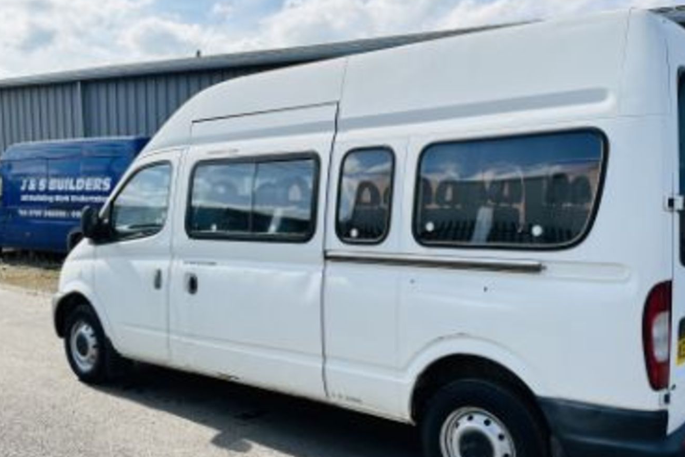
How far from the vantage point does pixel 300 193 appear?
13.3 ft

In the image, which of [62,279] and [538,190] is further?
[62,279]

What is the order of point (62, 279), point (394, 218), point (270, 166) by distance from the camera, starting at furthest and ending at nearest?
point (62, 279), point (270, 166), point (394, 218)

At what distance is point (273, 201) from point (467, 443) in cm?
196

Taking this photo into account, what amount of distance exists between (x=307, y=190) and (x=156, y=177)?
5.32 ft

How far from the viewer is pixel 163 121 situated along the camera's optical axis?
14156mm

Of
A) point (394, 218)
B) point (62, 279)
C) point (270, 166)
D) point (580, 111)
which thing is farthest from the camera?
point (62, 279)

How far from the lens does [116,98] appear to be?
15.2 metres

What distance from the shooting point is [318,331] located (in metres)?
3.90

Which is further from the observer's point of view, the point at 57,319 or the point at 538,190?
the point at 57,319

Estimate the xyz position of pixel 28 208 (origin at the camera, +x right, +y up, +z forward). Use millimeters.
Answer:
(-6508, 405, 13617)

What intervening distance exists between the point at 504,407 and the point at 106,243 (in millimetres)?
3644

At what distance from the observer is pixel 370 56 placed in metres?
3.88

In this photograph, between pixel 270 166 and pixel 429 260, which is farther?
pixel 270 166

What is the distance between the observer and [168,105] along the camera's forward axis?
46.7ft

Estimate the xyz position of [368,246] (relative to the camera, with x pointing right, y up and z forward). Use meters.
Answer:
(0.15, -0.11, 3.69)

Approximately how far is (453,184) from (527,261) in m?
0.60

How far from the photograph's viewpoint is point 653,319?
9.03 ft

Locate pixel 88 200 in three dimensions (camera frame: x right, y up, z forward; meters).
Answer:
(-4.79, 0.52, 12.36)

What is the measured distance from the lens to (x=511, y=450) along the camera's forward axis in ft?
10.4

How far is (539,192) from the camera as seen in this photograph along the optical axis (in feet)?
10.1

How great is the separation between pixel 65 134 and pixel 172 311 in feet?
43.6

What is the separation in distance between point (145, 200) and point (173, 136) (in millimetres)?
566
